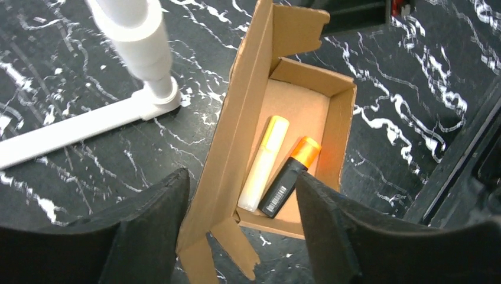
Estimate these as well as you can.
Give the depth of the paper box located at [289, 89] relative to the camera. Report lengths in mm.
329 mm
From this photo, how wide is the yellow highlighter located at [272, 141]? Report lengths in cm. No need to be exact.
2 cm
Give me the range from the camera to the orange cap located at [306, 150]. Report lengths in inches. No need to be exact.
12 in
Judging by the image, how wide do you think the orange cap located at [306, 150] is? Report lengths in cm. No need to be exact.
3 cm
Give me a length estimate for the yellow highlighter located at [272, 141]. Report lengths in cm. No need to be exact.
12 cm
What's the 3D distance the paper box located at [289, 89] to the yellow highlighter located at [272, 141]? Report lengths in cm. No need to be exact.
8 cm
